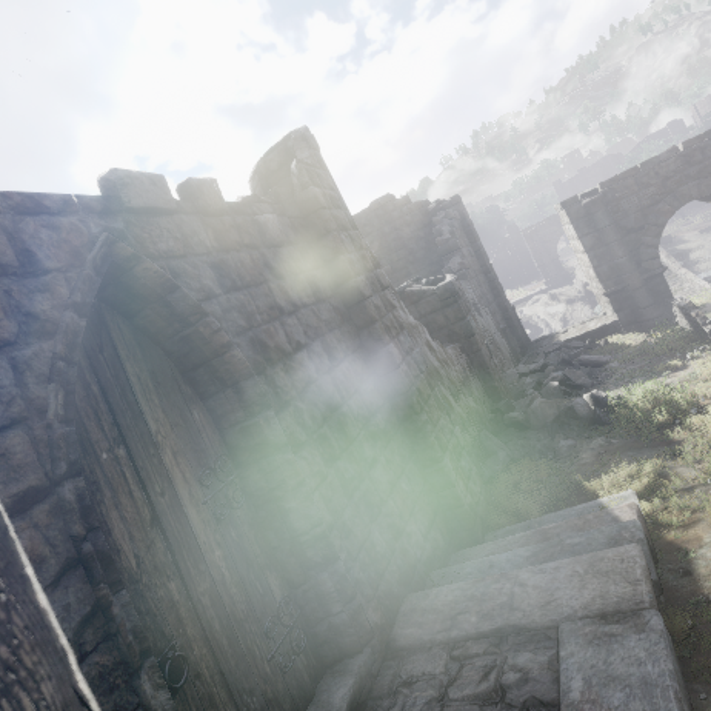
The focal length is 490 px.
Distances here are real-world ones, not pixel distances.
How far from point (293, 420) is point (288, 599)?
1555mm

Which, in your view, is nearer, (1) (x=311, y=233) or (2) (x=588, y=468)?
(1) (x=311, y=233)

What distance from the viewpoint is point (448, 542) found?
7.01 metres

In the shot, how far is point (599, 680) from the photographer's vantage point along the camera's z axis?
12.0ft

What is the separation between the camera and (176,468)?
3875 mm

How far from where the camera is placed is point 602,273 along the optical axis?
18.7m

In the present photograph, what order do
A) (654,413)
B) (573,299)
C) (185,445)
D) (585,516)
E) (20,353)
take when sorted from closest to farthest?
(20,353) < (185,445) < (585,516) < (654,413) < (573,299)

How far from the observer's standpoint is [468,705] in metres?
4.00

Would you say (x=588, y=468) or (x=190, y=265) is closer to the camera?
(x=190, y=265)

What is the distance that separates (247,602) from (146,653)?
1.22 metres

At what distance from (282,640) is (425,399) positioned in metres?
4.03

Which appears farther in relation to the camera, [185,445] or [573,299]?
[573,299]

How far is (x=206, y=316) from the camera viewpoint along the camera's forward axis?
425 centimetres

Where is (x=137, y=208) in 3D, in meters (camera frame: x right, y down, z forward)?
(-1.79, -1.21, 3.87)

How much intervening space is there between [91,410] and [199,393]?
1104 mm

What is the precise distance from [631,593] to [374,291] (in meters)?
4.74

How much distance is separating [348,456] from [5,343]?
12.1ft

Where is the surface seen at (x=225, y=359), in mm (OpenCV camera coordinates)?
(-1183, 21, 4404)

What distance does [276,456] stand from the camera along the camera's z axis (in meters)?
4.57

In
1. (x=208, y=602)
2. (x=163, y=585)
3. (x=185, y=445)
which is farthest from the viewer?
(x=185, y=445)

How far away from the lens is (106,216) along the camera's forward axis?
3.62m

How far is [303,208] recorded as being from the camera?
6862mm

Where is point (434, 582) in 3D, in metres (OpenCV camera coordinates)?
(0.90, 2.60, 6.00)
